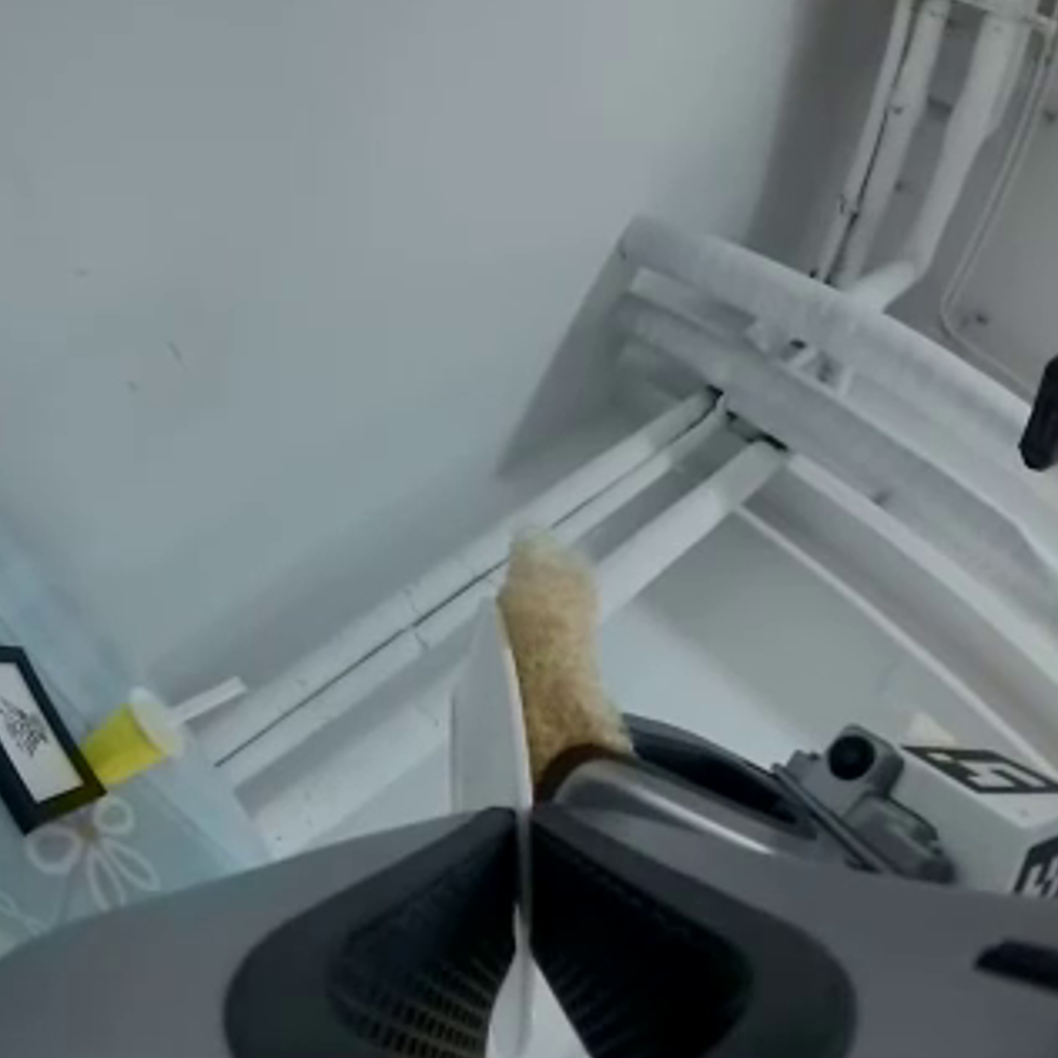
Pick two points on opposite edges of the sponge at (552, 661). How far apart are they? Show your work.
True size ≈ 2.1 cm
Edge pixels: (516, 670), (597, 652)
Size in the image = sqrt((597 - 516)^2 + (670 - 652)^2) = 83 px
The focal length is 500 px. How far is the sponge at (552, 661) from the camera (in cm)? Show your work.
Depth = focal length * true size / size in the image = 500 * 2.1 / 83 = 12.7 cm
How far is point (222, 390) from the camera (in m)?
0.689
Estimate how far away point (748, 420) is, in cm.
106.1
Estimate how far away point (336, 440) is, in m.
0.898
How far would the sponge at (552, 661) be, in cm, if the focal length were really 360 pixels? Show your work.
Depth = focal length * true size / size in the image = 360 * 2.1 / 83 = 9.1 cm
